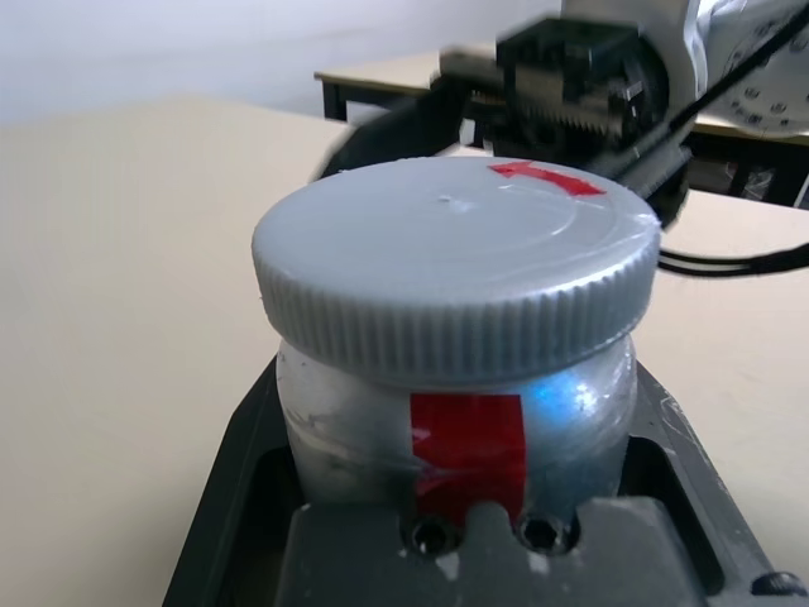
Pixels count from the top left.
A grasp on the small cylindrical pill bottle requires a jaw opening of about 57 mm.
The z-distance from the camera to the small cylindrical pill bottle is 65 mm.
